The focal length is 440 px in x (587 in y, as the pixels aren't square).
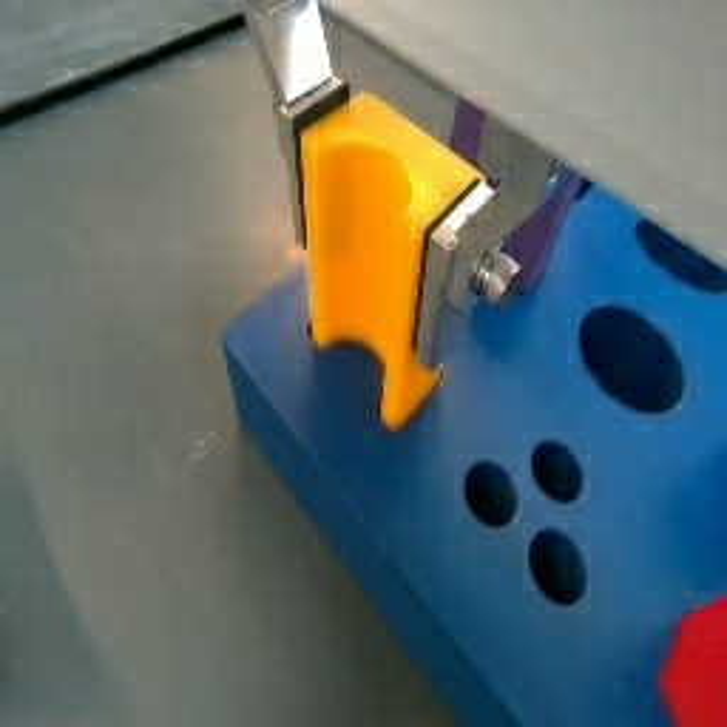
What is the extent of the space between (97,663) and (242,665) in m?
0.054

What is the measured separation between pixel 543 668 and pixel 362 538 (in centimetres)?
6.2

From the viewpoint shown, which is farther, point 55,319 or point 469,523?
point 55,319

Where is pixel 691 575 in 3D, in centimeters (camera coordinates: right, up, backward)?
(10.8, -5.1, -14.1)

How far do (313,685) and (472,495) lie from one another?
8.1 cm

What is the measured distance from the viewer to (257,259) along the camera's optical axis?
267 mm

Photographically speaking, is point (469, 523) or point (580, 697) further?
point (469, 523)

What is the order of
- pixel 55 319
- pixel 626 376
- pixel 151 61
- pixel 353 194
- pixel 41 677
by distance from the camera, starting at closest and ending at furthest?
pixel 353 194, pixel 41 677, pixel 626 376, pixel 55 319, pixel 151 61

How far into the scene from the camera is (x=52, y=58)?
32.3cm

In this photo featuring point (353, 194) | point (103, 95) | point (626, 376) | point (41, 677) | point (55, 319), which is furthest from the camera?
point (103, 95)

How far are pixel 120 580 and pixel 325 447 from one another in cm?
9.9

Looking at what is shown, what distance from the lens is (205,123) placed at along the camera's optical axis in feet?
1.077

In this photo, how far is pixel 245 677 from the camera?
16.7 cm

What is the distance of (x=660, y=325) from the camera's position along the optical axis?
19.0cm

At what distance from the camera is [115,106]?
1.091 feet

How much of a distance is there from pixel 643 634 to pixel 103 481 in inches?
8.36

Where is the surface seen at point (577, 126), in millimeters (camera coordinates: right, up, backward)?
(34, 28, -68)

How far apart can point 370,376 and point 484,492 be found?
0.177 ft

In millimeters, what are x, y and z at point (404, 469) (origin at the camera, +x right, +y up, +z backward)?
(17, -28, -154)

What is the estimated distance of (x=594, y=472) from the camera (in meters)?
0.157

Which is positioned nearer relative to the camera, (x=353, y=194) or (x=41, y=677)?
(x=353, y=194)

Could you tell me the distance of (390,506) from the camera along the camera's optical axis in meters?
0.148

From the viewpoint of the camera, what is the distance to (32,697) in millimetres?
160
